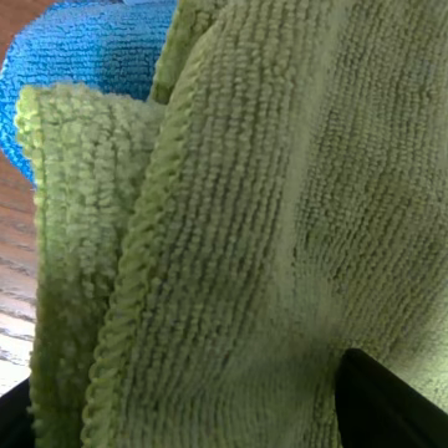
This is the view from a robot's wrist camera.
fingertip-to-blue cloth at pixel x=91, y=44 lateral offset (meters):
left by 0.029
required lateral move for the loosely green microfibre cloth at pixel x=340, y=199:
right
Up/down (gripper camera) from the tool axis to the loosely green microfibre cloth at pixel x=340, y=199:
up
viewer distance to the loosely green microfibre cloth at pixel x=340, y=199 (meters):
0.090
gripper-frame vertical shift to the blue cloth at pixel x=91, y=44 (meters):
up by 0.068
